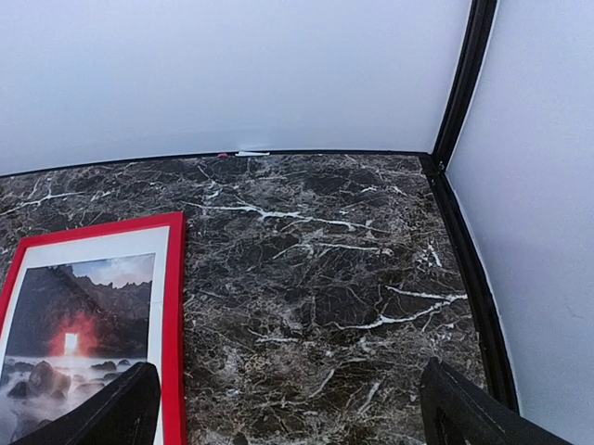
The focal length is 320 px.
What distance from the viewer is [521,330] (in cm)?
33.7

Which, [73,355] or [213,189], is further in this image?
[213,189]

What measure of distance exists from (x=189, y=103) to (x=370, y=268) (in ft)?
1.362

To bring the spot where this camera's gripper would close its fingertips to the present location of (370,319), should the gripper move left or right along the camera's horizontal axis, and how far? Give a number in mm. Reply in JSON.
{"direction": "right", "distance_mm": 99}

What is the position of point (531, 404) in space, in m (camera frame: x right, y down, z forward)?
(0.314, 0.235, 0.281)

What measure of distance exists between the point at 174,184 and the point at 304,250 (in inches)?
10.52

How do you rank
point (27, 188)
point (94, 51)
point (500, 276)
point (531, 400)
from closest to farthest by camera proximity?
point (531, 400), point (500, 276), point (94, 51), point (27, 188)

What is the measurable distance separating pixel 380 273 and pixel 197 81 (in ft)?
1.404

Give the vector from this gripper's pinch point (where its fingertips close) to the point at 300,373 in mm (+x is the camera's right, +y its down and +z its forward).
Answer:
(13, 116, 235)

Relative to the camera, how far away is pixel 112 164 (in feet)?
1.910

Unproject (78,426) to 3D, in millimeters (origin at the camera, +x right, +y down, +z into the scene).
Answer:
(-50, 49, 54)

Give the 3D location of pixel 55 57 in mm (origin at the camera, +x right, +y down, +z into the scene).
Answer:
(-435, -310, 425)

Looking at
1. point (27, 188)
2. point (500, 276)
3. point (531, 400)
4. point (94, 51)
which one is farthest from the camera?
point (27, 188)

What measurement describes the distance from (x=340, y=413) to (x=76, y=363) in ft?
1.072

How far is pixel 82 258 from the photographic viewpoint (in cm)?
42.1

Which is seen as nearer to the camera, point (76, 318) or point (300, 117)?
point (76, 318)

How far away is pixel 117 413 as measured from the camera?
0.069m

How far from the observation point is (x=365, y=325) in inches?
14.22

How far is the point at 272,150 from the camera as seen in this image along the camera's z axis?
0.603 meters

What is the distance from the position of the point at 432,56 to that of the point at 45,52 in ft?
2.290

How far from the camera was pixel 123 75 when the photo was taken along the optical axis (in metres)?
0.476

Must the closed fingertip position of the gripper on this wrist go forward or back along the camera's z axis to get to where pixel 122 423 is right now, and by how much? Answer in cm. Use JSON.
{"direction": "back", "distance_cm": 2.1}

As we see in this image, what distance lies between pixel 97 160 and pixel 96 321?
41.3 cm

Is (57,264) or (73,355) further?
(57,264)

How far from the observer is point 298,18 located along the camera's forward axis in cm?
41.5

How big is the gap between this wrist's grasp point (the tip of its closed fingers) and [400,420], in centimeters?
27.8

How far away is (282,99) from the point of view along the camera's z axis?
525mm
